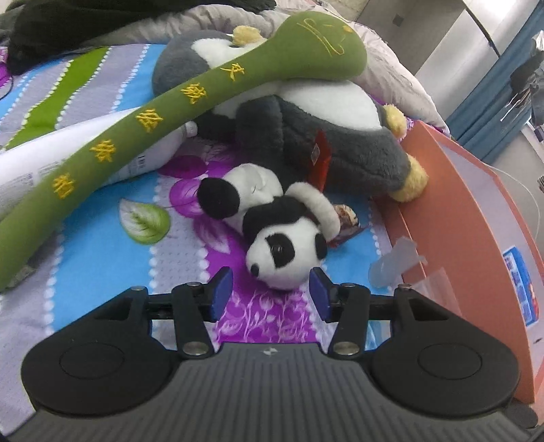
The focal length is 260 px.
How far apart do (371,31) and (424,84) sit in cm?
90.6

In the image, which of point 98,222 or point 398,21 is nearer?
point 98,222

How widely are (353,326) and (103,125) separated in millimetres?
199

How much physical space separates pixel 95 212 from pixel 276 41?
214 mm

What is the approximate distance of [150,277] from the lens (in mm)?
162

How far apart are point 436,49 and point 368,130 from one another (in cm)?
181.5

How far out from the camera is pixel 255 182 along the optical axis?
191 mm

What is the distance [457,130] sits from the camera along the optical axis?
178.0 cm

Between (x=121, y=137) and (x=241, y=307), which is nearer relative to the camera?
(x=121, y=137)

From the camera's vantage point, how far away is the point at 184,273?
0.571ft

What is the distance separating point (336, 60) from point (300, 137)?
3.52 inches

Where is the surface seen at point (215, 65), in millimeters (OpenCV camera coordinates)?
(-49, -129, 190)

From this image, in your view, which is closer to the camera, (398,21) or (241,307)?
(241,307)

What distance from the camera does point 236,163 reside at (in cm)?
24.9

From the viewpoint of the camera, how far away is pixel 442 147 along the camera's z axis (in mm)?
292

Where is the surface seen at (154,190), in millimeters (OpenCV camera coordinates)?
(-98, -20, 199)

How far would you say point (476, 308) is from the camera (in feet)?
0.542

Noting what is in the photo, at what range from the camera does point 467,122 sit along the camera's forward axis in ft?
5.484

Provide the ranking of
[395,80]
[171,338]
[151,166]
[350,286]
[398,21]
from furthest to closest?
[398,21]
[395,80]
[151,166]
[171,338]
[350,286]

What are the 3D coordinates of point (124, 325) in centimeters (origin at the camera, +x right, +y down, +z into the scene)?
(-4.3, 3.3, 6.1)

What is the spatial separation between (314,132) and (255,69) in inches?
2.96

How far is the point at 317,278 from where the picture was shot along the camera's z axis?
0.412 feet

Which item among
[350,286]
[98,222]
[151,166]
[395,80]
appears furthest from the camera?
[395,80]
